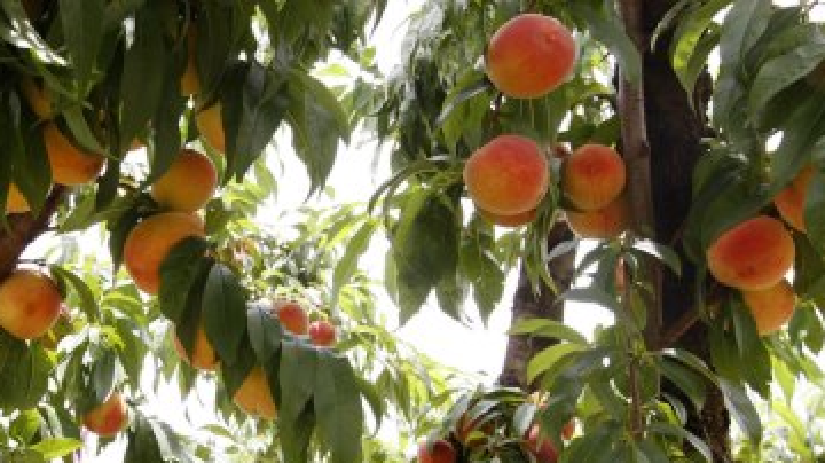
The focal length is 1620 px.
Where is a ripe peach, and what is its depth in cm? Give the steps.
Location: (752, 255)
Endpoints: (709, 269), (794, 241)
Apparent span = sqrt((794 - 709)^2 + (269 - 241)^2) = 89 px
Actual span: about 7.7 cm
Depth = focal length * actual span / apparent span = 1620 * 7.7 / 89 = 140.2 cm
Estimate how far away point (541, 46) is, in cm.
140.8
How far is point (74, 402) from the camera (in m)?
1.906
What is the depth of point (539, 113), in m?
1.532
